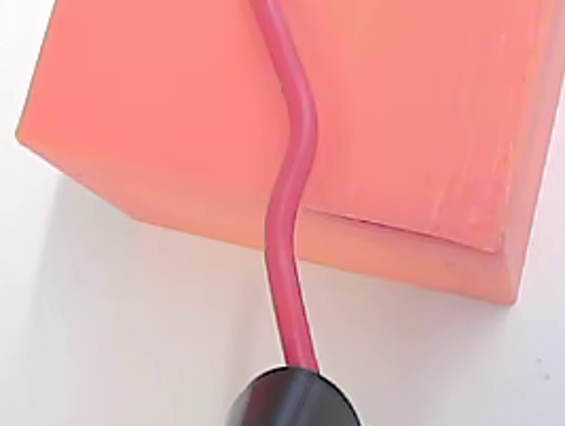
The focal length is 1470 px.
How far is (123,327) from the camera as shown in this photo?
17.7cm

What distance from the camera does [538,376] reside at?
16.7 centimetres

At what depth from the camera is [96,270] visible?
179 mm

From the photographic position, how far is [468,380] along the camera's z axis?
6.64 inches

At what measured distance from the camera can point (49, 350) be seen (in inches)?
6.99

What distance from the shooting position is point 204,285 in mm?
176
